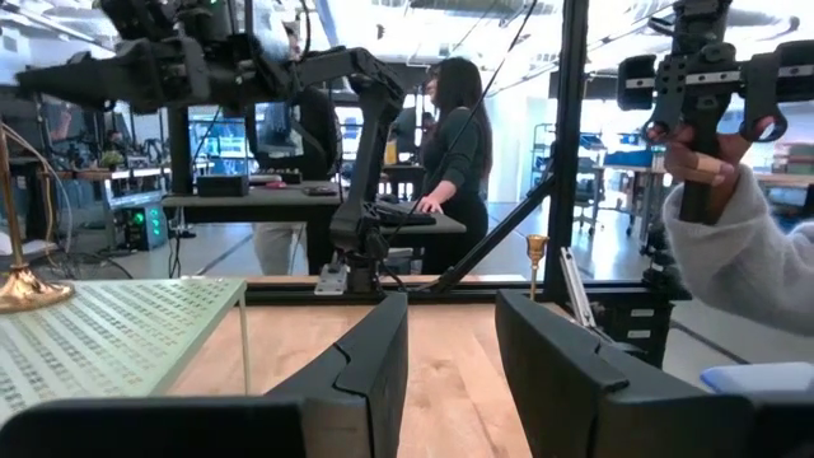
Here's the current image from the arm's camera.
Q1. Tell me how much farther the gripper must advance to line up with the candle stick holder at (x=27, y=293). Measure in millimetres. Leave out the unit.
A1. 201

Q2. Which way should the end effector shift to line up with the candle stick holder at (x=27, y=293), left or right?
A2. left

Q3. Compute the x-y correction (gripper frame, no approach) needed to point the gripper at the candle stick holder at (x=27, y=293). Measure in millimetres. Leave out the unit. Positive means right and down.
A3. -327, 106

